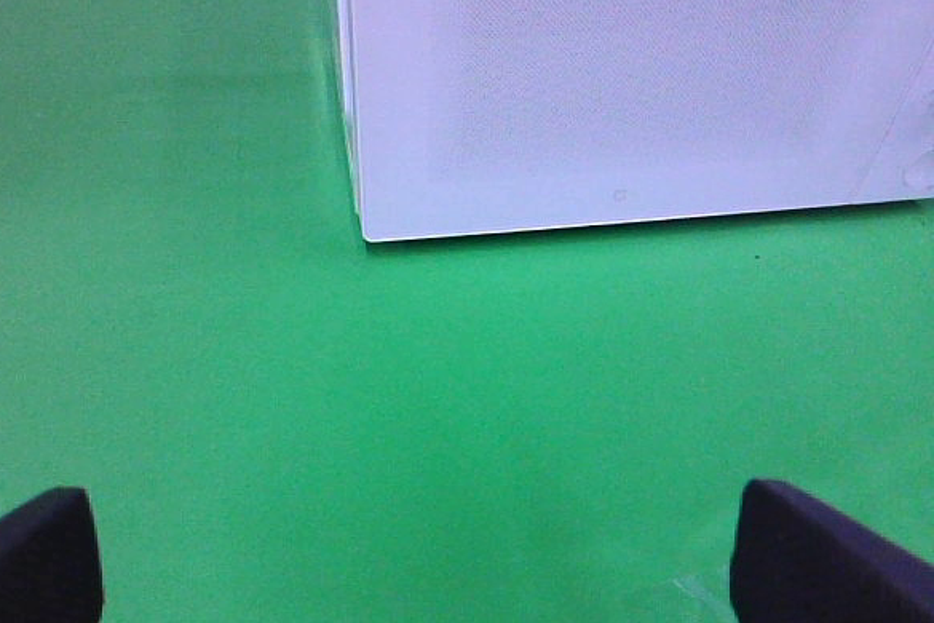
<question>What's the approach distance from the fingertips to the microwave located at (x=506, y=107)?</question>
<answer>roughly 38.8 cm</answer>
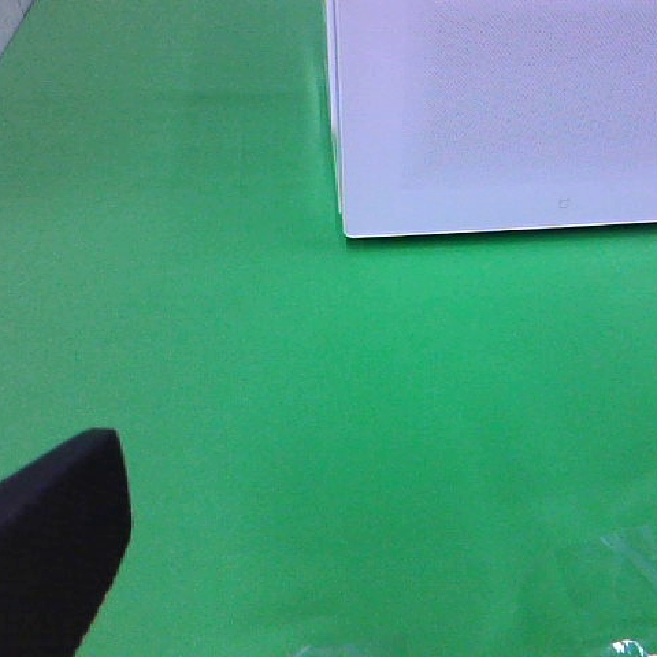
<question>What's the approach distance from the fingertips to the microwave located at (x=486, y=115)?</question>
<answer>roughly 35.2 cm</answer>
